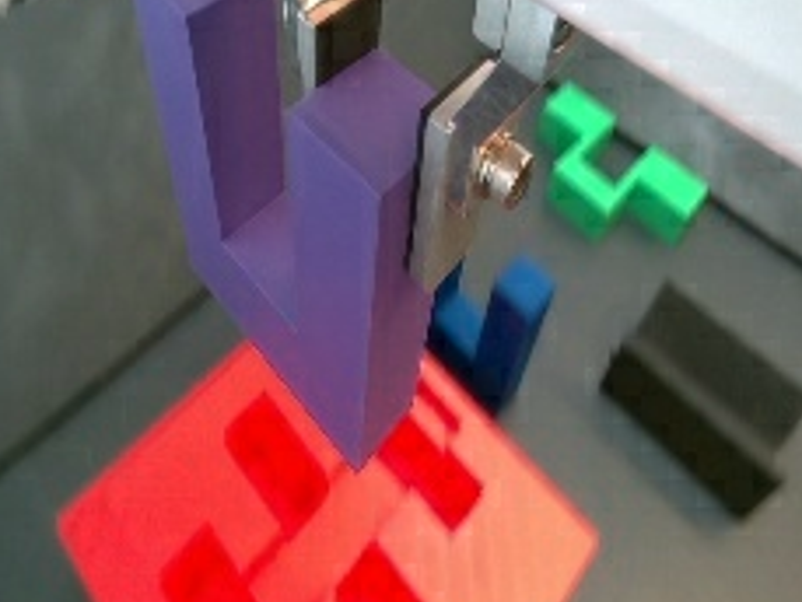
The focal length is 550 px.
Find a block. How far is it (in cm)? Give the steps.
Position in the image: (674, 379)
Edges: (631, 337), (774, 456)
Span in pixels = √((774 - 631)² + (456 - 337)²) = 186 px
Real span ≈ 13.4 cm
Distance from the camera = focal length × real span / span in pixels = 550 × 13.4 / 186 = 39.6 cm
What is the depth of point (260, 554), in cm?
31.7
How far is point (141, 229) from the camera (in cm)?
43.7
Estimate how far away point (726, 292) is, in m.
0.49
